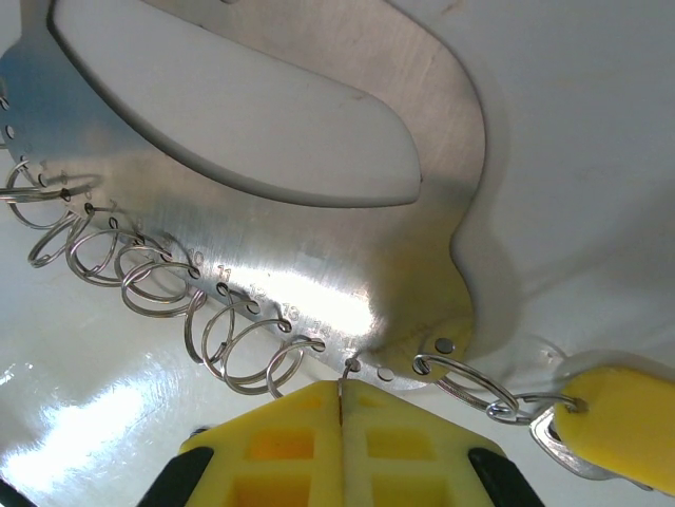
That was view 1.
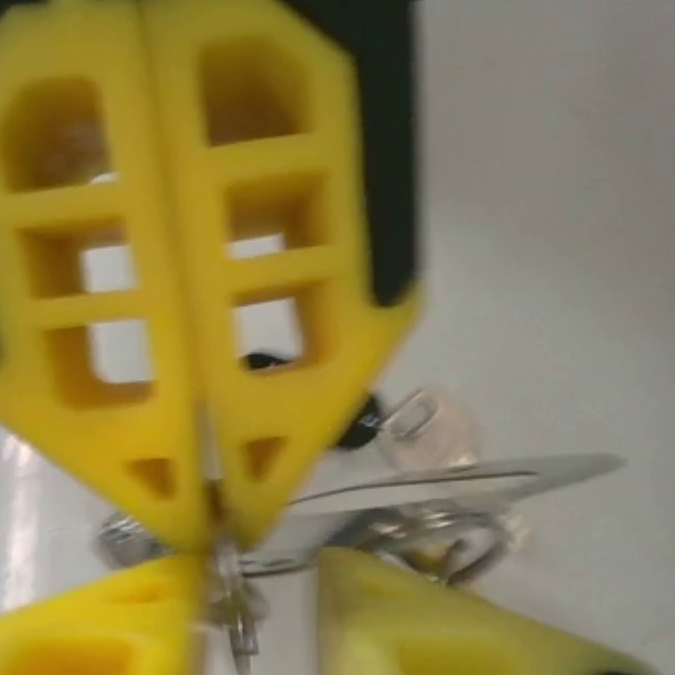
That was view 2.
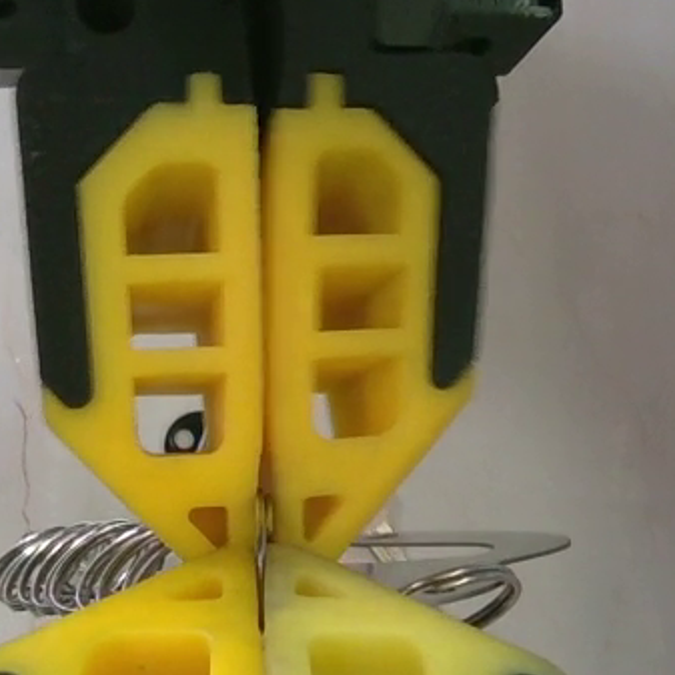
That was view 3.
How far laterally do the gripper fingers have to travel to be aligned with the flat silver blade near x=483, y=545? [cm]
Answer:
right by 7.1 cm
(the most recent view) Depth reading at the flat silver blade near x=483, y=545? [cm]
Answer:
24.7 cm
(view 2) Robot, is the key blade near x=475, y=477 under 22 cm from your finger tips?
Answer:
yes
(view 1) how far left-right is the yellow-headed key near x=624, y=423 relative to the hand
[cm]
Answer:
right by 5.5 cm
